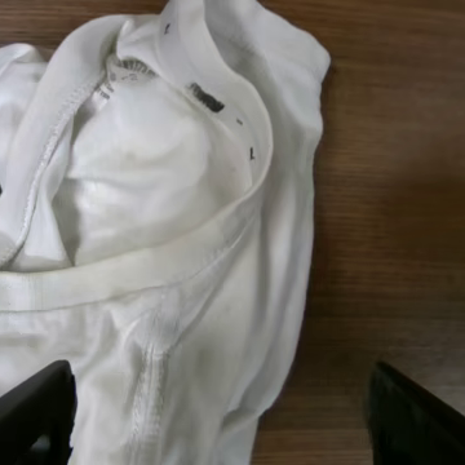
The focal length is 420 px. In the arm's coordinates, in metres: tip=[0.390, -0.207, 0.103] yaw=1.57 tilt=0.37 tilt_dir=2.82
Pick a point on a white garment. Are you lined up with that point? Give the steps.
White garment: pixel (127, 269)
Going straight down, the gripper lands at: (194, 276)
Offset right in the picture ≈ -0.029 m
Offset up in the picture ≈ 0.011 m
Picture right, in the arm's axes = (cos(yaw), sin(yaw)) = (cos(1.57), sin(1.57)) = (0.001, 1.000)
Picture up, in the arm's axes = (-sin(yaw), cos(yaw)) = (-1.000, 0.001)
Move = offset right × picture right + offset up × picture up = -0.029 × (0.001, 1.000) + 0.011 × (-1.000, 0.001) = (-0.011, -0.029) m
New position = tip + move = (0.390, -0.207) + (-0.011, -0.029) = (0.379, -0.236) m
Distance to move = √((-0.011)² + (-0.029)²) = 0.031 m
Lined up (within 0.02 m)? 0.031 ≥ 0.02, so no
